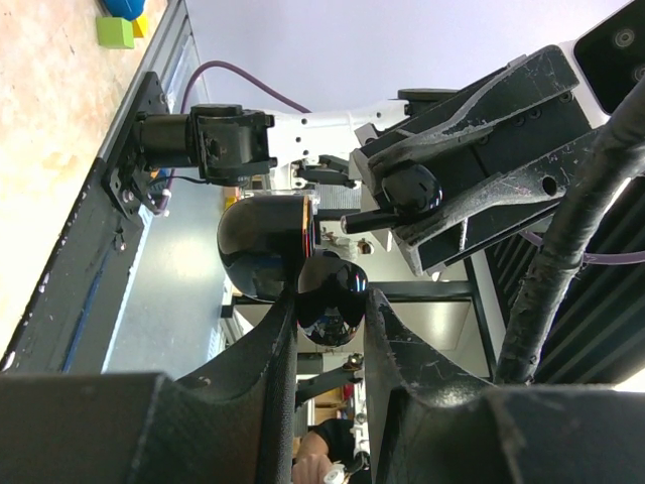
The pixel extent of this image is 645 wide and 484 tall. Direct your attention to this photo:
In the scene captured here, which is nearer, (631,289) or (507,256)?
(631,289)

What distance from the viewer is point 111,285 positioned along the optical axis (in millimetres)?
445

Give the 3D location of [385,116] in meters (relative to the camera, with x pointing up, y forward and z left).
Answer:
(0.156, 0.542, -0.079)

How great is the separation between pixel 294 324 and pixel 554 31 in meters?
0.818

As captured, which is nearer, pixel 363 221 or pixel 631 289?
pixel 363 221

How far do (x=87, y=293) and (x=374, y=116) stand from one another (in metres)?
0.372

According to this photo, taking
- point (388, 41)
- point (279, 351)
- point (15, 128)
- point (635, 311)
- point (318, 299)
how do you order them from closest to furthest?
point (279, 351) < point (318, 299) < point (15, 128) < point (388, 41) < point (635, 311)

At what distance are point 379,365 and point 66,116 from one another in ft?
1.276

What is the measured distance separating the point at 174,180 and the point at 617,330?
3.182m

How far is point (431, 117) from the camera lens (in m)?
0.196

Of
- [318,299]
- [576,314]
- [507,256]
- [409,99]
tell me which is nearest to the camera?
[318,299]

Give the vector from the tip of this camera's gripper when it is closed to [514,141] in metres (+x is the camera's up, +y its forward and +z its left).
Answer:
(0.064, 0.044, -0.083)

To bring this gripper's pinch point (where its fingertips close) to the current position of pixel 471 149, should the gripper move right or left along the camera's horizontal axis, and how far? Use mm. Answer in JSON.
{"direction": "right", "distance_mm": 62}

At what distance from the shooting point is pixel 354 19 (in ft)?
2.329

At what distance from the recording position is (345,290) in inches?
5.05

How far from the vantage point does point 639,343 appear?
2.661 meters

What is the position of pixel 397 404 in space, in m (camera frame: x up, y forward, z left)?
(-0.027, 0.071, -0.012)

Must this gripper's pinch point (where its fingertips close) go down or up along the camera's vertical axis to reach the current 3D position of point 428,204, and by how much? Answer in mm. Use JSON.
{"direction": "up", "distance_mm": 30}

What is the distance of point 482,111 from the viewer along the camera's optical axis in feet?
0.536

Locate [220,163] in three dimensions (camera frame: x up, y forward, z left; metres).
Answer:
(0.086, 0.481, 0.112)

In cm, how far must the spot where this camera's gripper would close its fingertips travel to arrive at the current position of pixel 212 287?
73.1

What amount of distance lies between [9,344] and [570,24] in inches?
34.33

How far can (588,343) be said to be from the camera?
3128 mm

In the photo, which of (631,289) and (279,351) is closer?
(279,351)

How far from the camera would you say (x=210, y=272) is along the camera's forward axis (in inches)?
32.43

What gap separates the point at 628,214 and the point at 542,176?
127.46 inches

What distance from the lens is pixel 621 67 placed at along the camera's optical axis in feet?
0.639
